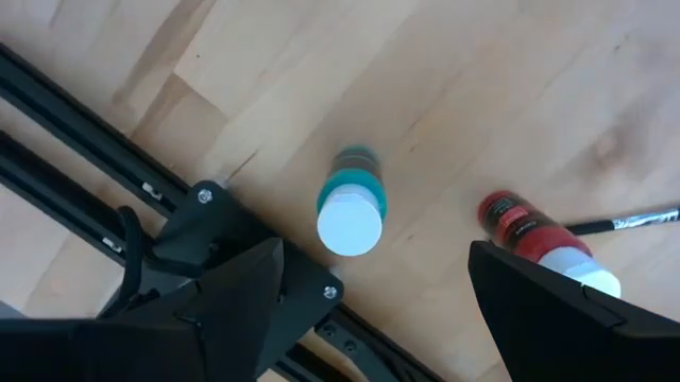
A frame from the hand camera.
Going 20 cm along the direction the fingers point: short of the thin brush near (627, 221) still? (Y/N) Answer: N
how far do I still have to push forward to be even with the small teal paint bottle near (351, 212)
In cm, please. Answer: 3 cm
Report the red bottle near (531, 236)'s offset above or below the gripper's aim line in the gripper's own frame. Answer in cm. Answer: down by 3 cm
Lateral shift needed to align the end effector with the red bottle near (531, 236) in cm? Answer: right by 9 cm
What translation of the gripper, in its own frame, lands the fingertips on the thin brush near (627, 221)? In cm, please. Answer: right by 19 cm / down by 4 cm / forward by 12 cm
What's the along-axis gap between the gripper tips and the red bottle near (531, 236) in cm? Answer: 6 cm
